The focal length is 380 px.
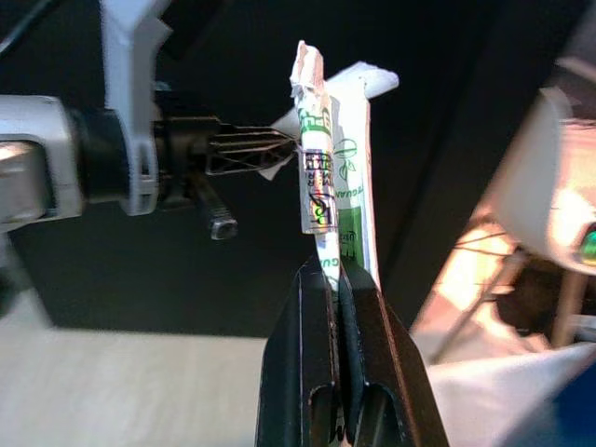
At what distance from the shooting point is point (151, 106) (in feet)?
0.632

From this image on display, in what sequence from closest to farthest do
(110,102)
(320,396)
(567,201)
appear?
(320,396)
(110,102)
(567,201)

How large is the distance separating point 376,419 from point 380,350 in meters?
0.012

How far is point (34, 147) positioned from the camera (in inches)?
6.86

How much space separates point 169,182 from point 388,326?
6.83 inches

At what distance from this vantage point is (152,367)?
87.6 cm

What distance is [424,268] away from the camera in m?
0.824

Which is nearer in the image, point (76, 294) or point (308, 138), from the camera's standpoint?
point (308, 138)

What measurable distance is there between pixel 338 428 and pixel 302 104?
8.2cm

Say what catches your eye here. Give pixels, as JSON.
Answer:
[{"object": "wrapper", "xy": [335, 168]}]

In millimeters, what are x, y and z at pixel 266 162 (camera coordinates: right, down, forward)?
(-19, -37, 253)

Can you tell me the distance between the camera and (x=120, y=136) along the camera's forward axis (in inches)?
7.75

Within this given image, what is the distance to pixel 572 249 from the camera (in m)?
0.705

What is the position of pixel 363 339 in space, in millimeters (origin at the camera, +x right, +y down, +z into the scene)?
(13, 23, 72)

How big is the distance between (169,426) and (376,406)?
90.2 centimetres

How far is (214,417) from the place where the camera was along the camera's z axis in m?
0.827

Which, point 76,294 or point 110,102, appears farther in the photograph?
point 76,294

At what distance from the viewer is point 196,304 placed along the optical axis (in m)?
0.824
